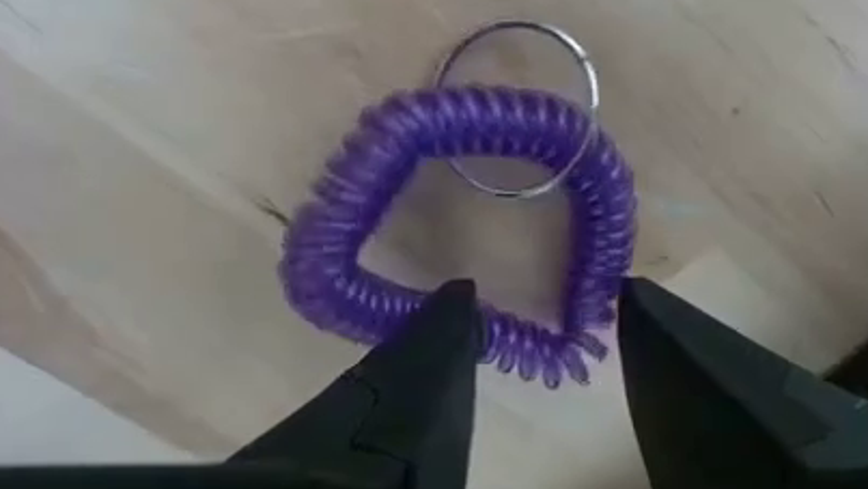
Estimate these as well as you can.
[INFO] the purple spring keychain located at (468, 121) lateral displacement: 1.4 centimeters left
